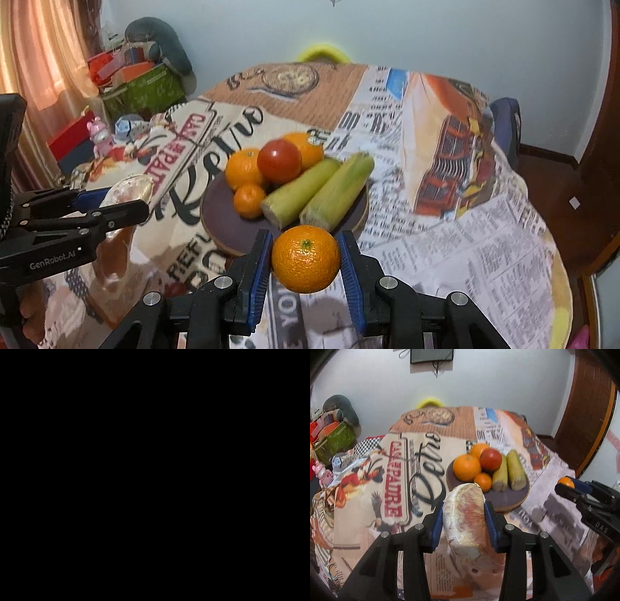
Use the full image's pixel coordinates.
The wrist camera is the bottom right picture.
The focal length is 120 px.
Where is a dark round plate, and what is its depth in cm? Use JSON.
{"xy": [505, 500], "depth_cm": 22.5}
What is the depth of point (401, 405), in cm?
93.8
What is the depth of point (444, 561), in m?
0.150
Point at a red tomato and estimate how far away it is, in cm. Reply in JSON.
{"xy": [490, 459], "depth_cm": 23.0}
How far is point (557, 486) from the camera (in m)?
0.134
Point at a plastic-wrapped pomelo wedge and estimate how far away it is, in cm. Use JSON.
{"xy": [465, 521], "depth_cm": 10.1}
